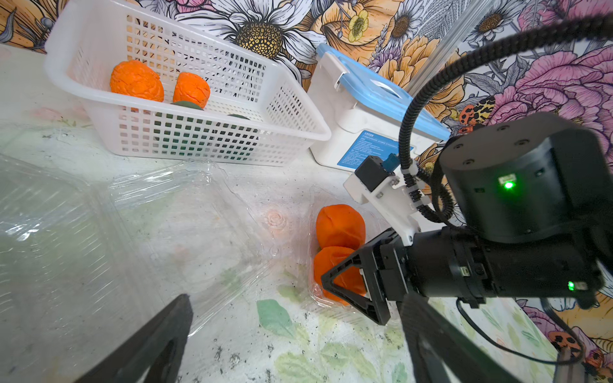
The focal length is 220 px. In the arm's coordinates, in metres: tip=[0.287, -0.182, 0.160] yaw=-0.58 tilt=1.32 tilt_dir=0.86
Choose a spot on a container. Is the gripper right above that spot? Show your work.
Container: at (360, 102)
Going straight down, the gripper lands at: (220, 370)
Error right in the picture ≈ 0.123 m
Error up in the picture ≈ 0.341 m
Picture right, in the arm's axes = (cos(yaw), sin(yaw)) = (cos(-0.58), sin(-0.58)) = (0.836, -0.548)
Picture up, in the arm's axes = (-sin(yaw), cos(yaw)) = (0.548, 0.836)
Move = error right * picture right + error up * picture up = 0.123 * (0.836, -0.548) + 0.341 * (0.548, 0.836) = (0.290, 0.218) m
New position = tip + move = (0.287, -0.182) + (0.290, 0.218) = (0.577, 0.036) m
Length of the move = sqrt(0.290^2 + 0.218^2) = 0.363 m
Lined up (within 0.02 m)? 0.363 >= 0.02, so no
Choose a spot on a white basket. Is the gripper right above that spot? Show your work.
White basket: at (105, 32)
Going straight down, the gripper lands at: (220, 370)
Error right in the picture ≈ -0.275 m
Error up in the picture ≈ 0.338 m
Picture right, in the arm's axes = (cos(yaw), sin(yaw)) = (cos(-0.58), sin(-0.58)) = (0.836, -0.548)
Picture up, in the arm's axes = (-sin(yaw), cos(yaw)) = (0.548, 0.836)
Move = error right * picture right + error up * picture up = -0.275 * (0.836, -0.548) + 0.338 * (0.548, 0.836) = (-0.045, 0.433) m
New position = tip + move = (0.287, -0.182) + (-0.045, 0.433) = (0.242, 0.251) m
Length of the move = sqrt((-0.045)^2 + 0.433^2) = 0.435 m
Lined up (within 0.02 m)? 0.435 >= 0.02, so no
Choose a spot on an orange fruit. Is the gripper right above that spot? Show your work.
Orange fruit: at (135, 80)
Going straight down, the gripper lands at: (220, 370)
Error right in the picture ≈ -0.206 m
Error up in the picture ≈ 0.278 m
Picture right, in the arm's axes = (cos(yaw), sin(yaw)) = (cos(-0.58), sin(-0.58)) = (0.836, -0.548)
Picture up, in the arm's axes = (-sin(yaw), cos(yaw)) = (0.548, 0.836)
Move = error right * picture right + error up * picture up = -0.206 * (0.836, -0.548) + 0.278 * (0.548, 0.836) = (-0.020, 0.345) m
New position = tip + move = (0.287, -0.182) + (-0.020, 0.345) = (0.267, 0.163) m
Length of the move = sqrt((-0.020)^2 + 0.345^2) = 0.346 m
Lined up (within 0.02 m)? 0.346 >= 0.02, so no
